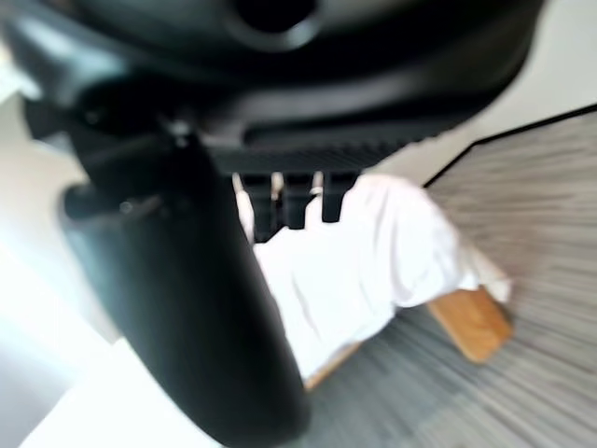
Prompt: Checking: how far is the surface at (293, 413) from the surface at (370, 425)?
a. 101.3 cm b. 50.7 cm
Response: a.

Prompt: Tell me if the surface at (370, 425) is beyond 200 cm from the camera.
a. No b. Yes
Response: a.

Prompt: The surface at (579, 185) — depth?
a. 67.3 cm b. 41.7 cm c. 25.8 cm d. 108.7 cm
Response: d.

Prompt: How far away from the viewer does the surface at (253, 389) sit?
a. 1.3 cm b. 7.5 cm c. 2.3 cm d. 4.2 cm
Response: b.

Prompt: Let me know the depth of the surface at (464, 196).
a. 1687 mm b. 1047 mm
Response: a.

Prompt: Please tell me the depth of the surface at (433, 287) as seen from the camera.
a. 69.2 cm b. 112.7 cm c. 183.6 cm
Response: a.

